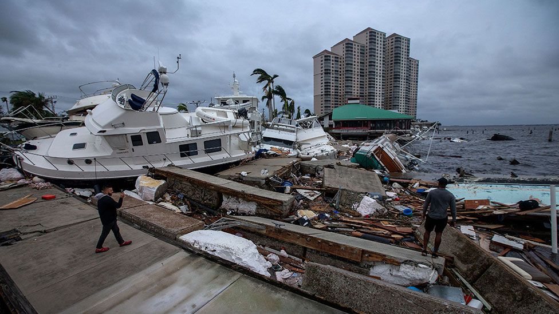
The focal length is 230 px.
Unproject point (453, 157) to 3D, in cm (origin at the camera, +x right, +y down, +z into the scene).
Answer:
(2006, 7, 2636)

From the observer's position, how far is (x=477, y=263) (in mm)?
3912

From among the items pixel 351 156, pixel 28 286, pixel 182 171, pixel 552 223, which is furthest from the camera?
pixel 351 156

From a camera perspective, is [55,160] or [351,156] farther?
[351,156]

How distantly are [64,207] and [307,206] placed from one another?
696 centimetres

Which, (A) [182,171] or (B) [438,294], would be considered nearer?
(B) [438,294]

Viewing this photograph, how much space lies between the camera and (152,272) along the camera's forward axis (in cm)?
327

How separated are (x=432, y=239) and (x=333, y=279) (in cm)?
338

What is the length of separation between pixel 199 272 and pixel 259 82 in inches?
1167

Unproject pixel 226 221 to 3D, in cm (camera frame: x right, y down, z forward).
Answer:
(-126, 153, 547)

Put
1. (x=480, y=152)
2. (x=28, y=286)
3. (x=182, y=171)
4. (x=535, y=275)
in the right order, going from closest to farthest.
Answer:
1. (x=28, y=286)
2. (x=535, y=275)
3. (x=182, y=171)
4. (x=480, y=152)

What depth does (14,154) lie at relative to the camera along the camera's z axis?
34.7 feet

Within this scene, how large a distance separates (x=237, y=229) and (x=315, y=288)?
2766 millimetres

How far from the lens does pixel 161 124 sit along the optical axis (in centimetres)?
1035

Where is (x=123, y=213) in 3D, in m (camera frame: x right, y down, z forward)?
(-3.73, 1.35, 5.47)

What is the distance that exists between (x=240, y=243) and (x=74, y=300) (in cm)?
226

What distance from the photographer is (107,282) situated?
3.13m

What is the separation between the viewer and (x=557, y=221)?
632 cm

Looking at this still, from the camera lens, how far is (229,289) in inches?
114

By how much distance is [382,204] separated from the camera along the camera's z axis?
7.55 m

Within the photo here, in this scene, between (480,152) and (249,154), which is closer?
(249,154)

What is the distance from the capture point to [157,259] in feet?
11.8

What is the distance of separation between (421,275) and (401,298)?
4.97ft
